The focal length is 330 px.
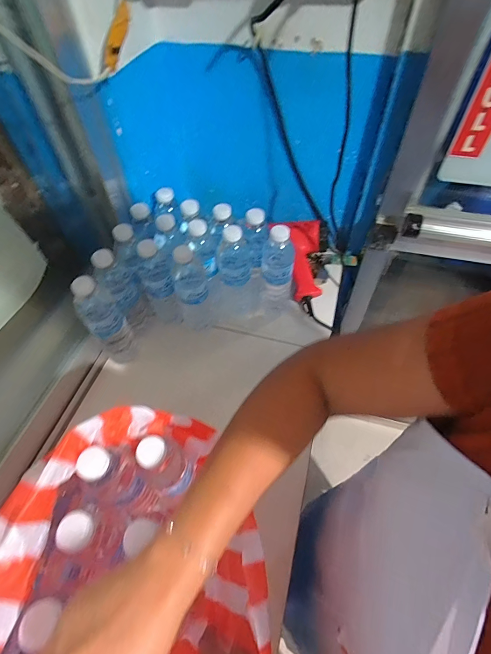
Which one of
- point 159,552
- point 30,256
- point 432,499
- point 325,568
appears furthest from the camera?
point 30,256

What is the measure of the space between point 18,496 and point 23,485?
0.038 feet

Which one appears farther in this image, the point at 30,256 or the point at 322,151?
the point at 322,151

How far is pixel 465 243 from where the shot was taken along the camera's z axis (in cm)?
63.0

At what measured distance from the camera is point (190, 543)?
0.260 metres

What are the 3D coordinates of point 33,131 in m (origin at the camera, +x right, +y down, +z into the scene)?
(-0.366, -0.337, 0.572)

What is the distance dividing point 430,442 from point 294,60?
23.49 inches

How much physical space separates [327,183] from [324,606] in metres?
0.724

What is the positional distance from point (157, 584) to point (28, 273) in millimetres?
418

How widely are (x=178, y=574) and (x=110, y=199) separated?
564 millimetres

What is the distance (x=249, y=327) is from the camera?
701 mm

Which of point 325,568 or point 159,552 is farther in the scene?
point 325,568

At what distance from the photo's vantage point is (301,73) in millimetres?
549

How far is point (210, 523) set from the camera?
10.61 inches

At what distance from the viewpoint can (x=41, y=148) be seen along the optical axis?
0.595 m

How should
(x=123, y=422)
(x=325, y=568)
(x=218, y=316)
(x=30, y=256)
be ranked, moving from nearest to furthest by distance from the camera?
1. (x=123, y=422)
2. (x=325, y=568)
3. (x=30, y=256)
4. (x=218, y=316)

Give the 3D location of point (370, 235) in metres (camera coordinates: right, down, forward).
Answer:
(0.261, -0.190, 0.691)

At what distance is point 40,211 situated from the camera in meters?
0.708

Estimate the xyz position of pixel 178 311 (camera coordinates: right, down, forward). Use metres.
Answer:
(-0.139, -0.031, 0.682)

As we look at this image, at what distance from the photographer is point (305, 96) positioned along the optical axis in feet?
1.889

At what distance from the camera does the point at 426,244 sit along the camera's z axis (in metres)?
0.689

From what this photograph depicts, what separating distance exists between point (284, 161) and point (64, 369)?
59.9 cm
